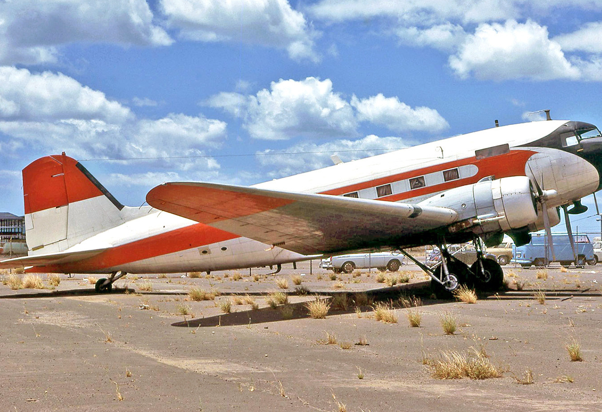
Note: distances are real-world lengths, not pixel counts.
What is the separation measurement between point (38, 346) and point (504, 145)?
1378cm

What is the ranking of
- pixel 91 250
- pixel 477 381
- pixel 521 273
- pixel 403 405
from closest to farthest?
pixel 403 405 < pixel 477 381 < pixel 91 250 < pixel 521 273

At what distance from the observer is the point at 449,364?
875 cm

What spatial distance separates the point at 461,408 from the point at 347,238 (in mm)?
11934

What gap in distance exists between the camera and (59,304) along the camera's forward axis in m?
20.1

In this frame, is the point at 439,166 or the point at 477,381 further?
the point at 439,166

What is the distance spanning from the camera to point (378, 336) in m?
12.6

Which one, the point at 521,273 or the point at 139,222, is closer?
the point at 139,222

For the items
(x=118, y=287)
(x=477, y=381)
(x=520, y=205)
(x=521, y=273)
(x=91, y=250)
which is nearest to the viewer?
(x=477, y=381)

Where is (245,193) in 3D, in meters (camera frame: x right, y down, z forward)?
(-1.28, -0.29, 14.55)

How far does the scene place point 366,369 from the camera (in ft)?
30.8

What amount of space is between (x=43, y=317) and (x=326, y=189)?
880cm

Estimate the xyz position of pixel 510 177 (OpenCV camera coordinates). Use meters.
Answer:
(6.10, -0.83, 18.46)

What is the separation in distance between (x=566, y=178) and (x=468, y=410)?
13.9 meters

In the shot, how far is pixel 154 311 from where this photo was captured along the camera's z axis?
18.0 m

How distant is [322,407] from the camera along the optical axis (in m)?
7.04

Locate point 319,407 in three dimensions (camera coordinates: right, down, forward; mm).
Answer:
(208, 2238, 7040)

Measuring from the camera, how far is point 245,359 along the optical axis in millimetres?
10423

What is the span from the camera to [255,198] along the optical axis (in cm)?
1498

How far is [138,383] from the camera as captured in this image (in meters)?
8.42

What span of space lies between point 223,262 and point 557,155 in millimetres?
10905

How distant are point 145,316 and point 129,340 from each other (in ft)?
14.0
